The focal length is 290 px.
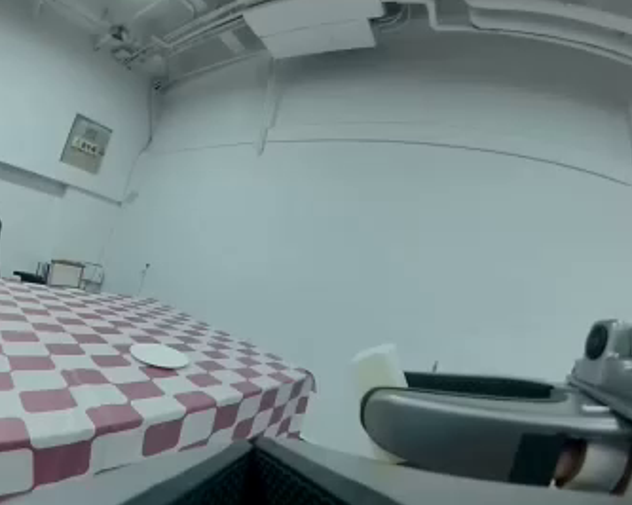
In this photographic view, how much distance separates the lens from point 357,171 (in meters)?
1.986

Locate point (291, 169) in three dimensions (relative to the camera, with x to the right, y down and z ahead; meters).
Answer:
(-0.172, -0.627, 2.177)

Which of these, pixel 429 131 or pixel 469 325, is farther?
pixel 429 131

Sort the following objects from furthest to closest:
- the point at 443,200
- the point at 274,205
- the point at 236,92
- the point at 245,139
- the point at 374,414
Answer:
1. the point at 236,92
2. the point at 245,139
3. the point at 274,205
4. the point at 443,200
5. the point at 374,414

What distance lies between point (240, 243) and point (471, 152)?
1.695 meters

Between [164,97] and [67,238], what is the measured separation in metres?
2.110

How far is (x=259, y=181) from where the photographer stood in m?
2.253

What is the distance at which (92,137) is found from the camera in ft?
7.993

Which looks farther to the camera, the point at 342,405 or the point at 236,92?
the point at 236,92

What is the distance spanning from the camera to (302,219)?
203.4 cm

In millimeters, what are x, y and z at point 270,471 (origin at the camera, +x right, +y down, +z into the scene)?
(-13, 78, 83)

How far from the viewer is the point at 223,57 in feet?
9.104

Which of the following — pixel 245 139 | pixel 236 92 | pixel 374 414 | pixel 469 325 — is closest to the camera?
pixel 374 414

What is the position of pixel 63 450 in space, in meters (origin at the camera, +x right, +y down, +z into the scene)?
(-0.310, 0.247, 0.213)

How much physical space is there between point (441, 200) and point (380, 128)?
667 millimetres

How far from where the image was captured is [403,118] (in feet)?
6.466

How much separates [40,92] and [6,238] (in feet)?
4.926

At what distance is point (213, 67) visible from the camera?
271.1 cm

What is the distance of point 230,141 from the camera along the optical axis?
97.77 inches

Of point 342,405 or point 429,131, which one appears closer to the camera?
point 342,405

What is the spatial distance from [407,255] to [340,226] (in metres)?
0.458

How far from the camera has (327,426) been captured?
161.0 centimetres

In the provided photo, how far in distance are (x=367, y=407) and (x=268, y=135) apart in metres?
2.486
